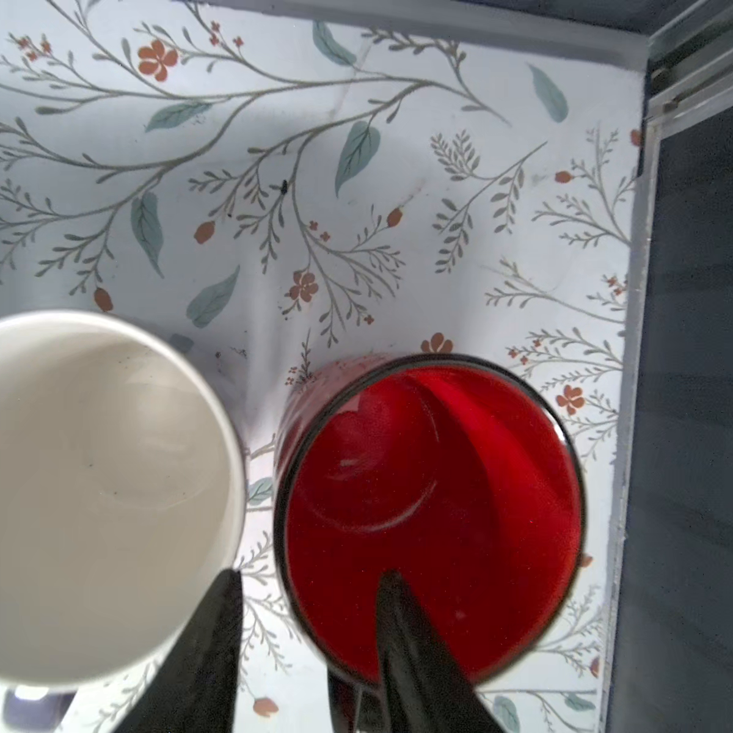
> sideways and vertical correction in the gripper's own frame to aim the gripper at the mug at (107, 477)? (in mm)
88 to the left; 39 down
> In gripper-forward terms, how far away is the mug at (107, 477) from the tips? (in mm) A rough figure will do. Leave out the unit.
80
